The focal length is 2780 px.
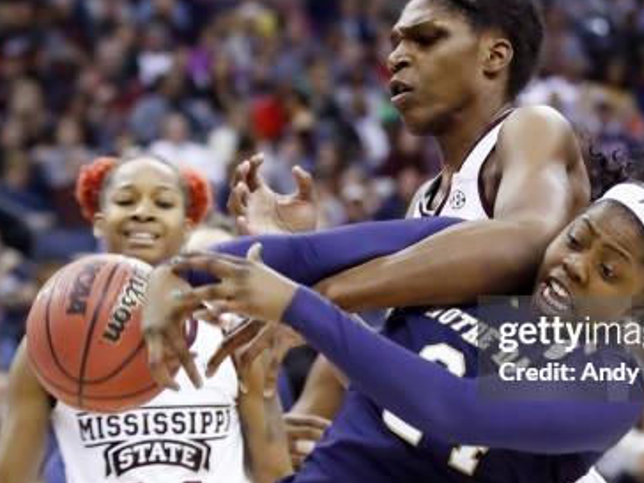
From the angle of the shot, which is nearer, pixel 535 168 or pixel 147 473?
pixel 535 168

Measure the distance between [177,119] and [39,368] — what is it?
40.8 ft

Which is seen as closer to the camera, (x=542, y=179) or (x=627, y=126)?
(x=542, y=179)

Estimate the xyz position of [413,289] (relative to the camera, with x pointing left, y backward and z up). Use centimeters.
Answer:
(-17, -527, -9)

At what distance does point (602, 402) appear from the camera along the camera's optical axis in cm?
526

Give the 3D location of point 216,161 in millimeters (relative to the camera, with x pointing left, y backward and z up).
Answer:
(692, -18301, 523)

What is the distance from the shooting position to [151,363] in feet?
16.1

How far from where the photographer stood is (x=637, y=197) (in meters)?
5.44

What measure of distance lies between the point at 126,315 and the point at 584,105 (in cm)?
1655

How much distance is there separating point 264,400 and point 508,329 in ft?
6.64

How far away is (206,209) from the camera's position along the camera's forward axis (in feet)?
26.7

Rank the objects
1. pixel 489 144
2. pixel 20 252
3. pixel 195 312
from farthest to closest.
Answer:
pixel 20 252
pixel 489 144
pixel 195 312

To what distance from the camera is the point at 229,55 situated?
21.3 metres

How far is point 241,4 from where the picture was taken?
23.0 m

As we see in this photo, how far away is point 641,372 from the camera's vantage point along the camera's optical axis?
551cm

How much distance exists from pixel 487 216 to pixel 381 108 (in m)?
15.7

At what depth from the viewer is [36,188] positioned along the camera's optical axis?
1762cm

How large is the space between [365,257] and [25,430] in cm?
213

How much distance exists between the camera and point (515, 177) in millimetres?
5698

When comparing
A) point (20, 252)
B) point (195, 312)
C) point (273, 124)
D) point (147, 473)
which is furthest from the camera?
point (273, 124)

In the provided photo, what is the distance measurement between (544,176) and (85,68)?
1411cm

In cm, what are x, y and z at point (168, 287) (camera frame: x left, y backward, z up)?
(27, -494, -8)

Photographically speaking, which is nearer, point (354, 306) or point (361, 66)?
point (354, 306)
